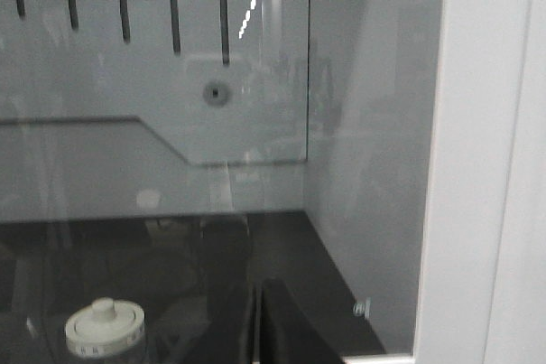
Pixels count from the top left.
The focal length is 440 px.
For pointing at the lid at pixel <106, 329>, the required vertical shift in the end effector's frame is down.
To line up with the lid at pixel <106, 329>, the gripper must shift left.
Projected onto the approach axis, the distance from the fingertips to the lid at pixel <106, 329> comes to 11in.
